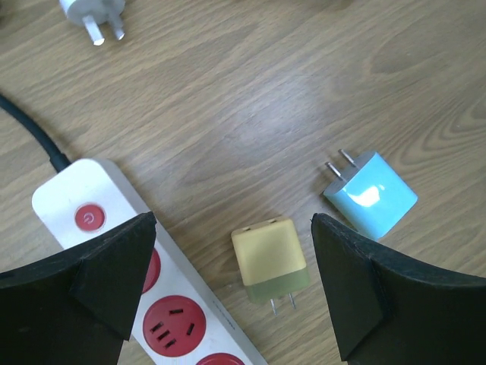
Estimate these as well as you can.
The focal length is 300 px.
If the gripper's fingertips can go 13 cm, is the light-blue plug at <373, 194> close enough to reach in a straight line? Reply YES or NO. YES
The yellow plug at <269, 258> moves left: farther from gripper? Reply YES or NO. NO
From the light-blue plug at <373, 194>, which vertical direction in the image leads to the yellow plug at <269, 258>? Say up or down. Down
